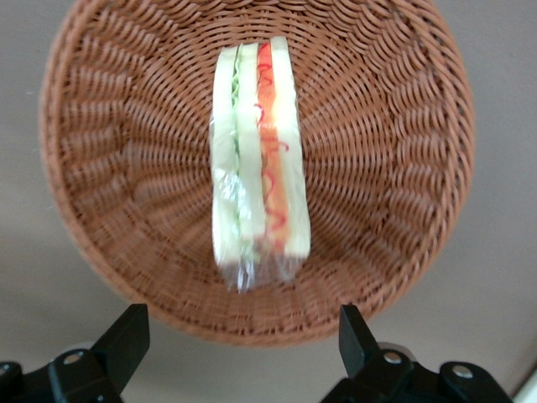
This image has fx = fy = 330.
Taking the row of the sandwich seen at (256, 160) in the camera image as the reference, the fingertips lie below it.
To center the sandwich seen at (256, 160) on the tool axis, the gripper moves 0.4 cm right and 7.3 cm up.
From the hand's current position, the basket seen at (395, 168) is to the right.
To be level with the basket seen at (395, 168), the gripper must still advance 10.2 cm.
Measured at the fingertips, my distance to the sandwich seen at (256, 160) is 7.9 cm.
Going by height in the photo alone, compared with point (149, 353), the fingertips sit higher.
